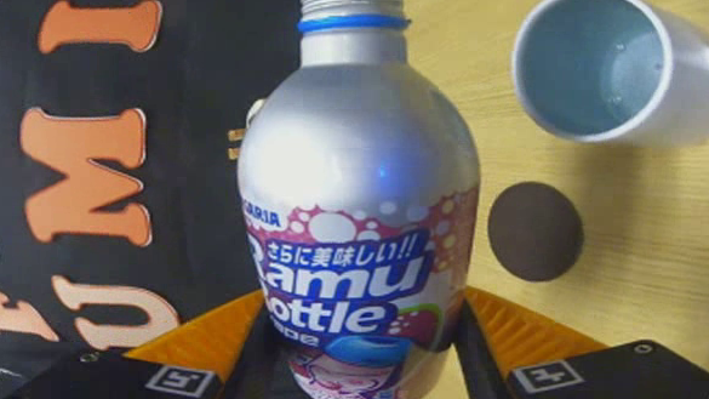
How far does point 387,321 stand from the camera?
0.100 metres

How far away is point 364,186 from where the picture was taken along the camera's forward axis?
0.264 ft

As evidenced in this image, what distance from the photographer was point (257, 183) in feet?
0.292

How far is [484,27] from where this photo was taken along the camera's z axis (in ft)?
0.847

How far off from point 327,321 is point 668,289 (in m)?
0.182

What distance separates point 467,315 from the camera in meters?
0.124

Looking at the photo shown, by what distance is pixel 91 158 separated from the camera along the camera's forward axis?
570 millimetres

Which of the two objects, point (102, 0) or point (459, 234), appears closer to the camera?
point (459, 234)

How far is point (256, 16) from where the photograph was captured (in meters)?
0.593

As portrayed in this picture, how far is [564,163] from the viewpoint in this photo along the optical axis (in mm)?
216

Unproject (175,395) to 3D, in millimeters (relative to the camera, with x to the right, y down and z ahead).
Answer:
(-39, 51, 71)

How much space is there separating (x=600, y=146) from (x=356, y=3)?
0.574ft

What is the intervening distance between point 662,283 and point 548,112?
4.91 inches

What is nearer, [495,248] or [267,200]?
[267,200]

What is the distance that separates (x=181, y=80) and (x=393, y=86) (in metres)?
0.614

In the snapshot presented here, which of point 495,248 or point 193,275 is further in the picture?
point 193,275

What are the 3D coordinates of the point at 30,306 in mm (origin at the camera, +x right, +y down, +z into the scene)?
(-663, 284, 593)

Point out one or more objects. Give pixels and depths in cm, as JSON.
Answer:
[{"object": "cup", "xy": [611, 66], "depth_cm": 16.0}, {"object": "uncapped bottle", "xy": [358, 187], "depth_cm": 8.0}]
